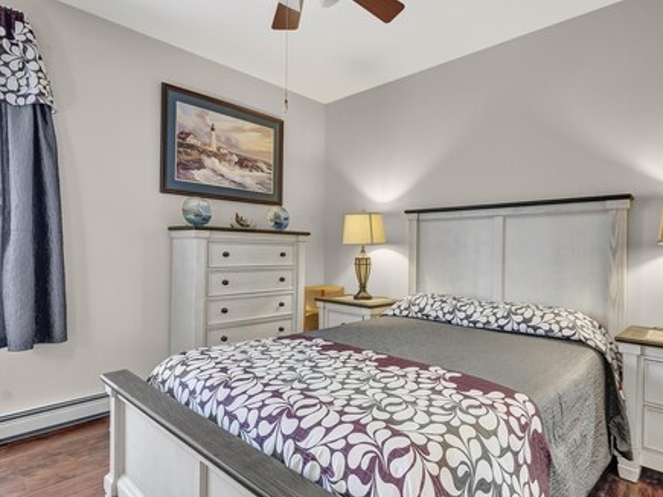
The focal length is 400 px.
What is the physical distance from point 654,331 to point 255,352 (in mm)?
2020

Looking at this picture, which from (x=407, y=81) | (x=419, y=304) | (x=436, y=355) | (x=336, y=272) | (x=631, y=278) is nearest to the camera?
(x=436, y=355)

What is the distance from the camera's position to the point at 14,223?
2445mm

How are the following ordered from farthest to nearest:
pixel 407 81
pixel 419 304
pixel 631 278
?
pixel 407 81, pixel 419 304, pixel 631 278

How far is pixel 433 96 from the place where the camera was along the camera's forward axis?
3148 mm

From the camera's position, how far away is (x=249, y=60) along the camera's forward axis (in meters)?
3.29

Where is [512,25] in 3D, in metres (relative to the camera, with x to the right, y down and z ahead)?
(1.20, -1.47, 2.49)

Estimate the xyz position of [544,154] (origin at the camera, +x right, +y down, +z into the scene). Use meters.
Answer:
(1.43, -0.63, 2.49)

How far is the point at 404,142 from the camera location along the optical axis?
11.0ft

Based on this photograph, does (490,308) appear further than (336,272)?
No

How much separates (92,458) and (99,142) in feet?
6.17

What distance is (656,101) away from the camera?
6.64ft

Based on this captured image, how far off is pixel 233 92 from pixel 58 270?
184 centimetres

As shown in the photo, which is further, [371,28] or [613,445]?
[371,28]

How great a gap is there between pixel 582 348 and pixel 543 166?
49.5 inches

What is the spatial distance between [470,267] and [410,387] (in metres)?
1.72

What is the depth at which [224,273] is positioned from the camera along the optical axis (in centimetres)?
293

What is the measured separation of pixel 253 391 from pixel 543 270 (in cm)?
195

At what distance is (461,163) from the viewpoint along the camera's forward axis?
2.96 meters

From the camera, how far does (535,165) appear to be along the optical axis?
2.53 metres

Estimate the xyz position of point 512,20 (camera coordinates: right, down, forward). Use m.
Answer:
(1.18, -1.47, 2.44)

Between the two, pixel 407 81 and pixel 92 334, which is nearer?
pixel 92 334

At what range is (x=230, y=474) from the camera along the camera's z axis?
3.39 ft
